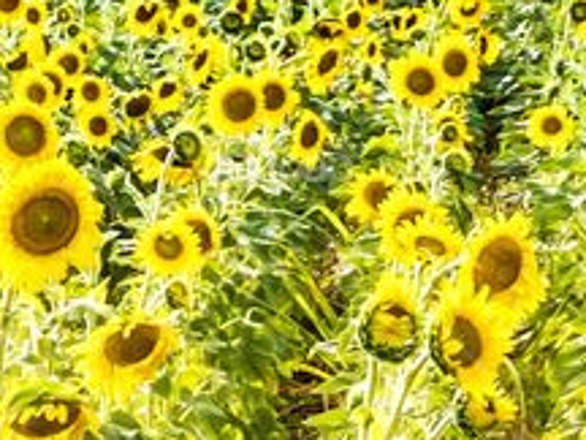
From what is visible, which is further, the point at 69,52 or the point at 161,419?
the point at 69,52

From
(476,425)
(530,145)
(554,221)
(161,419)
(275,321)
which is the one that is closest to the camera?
(476,425)

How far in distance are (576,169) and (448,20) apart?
8.38 feet

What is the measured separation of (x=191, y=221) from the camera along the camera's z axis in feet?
12.8

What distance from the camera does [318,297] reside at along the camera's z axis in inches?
197

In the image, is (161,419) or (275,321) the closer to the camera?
(161,419)

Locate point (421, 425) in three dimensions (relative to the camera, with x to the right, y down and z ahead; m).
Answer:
(0.25, 0.40, 3.42)

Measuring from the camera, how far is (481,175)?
24.1 feet

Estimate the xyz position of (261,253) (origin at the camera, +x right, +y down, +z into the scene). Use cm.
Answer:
(-9, 10, 496)

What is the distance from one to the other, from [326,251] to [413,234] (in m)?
2.89

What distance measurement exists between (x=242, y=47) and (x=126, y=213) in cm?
151

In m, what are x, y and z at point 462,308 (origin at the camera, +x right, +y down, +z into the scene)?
(0.27, 0.14, 2.75)

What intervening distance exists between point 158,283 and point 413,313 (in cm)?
130

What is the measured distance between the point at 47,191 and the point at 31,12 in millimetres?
3922

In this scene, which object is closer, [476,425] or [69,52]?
[476,425]

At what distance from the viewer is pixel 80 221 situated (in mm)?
3090

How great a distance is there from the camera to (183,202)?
541 centimetres

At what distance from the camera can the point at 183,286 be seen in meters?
4.17

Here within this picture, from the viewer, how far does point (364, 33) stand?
709 centimetres

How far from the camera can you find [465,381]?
274 cm

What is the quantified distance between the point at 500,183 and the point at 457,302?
15.5ft

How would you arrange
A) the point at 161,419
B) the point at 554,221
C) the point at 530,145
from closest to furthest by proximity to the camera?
1. the point at 161,419
2. the point at 554,221
3. the point at 530,145

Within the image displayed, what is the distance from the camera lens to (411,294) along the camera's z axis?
9.34ft
